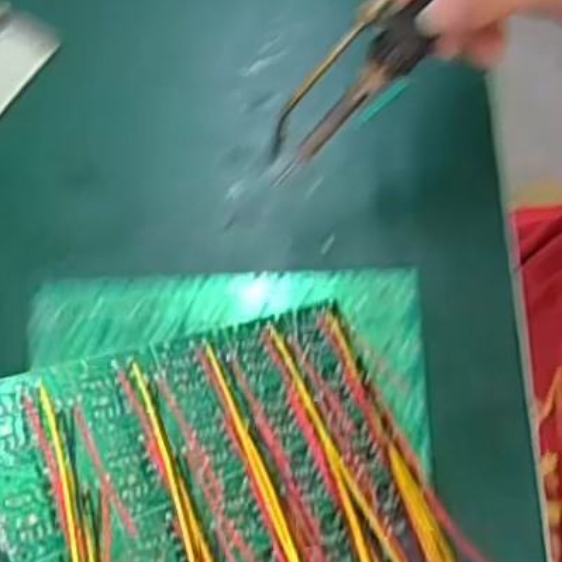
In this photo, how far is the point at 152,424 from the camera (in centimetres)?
28.8

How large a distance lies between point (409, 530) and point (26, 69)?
0.30m

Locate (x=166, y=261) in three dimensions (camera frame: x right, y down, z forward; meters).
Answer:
(-0.057, -0.010, 0.430)

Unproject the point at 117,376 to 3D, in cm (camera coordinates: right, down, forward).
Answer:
(-5.3, 3.1, 28.6)

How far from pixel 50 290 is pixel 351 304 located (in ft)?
0.47

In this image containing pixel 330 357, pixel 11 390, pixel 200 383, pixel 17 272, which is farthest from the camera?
pixel 17 272

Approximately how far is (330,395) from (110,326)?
0.369 ft

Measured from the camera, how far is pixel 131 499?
0.894ft

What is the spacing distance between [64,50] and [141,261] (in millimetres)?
127

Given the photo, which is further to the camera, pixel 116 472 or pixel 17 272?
pixel 17 272

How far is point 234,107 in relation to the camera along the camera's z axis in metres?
0.45

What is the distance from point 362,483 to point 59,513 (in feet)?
0.43

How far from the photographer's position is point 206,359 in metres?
0.32

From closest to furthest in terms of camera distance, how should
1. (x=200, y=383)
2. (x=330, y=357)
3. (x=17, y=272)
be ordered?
(x=200, y=383)
(x=330, y=357)
(x=17, y=272)

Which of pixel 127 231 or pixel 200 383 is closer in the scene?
pixel 200 383

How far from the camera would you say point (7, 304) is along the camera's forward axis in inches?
16.75

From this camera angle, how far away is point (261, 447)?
1.037 ft

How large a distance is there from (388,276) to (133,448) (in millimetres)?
164

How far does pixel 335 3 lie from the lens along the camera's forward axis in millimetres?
458

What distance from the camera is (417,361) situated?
38.9 cm

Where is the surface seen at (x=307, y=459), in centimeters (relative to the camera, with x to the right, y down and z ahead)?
(1.0, 6.7, 32.8)

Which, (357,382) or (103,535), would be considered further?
(357,382)

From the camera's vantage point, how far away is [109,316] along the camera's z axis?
15.80 inches
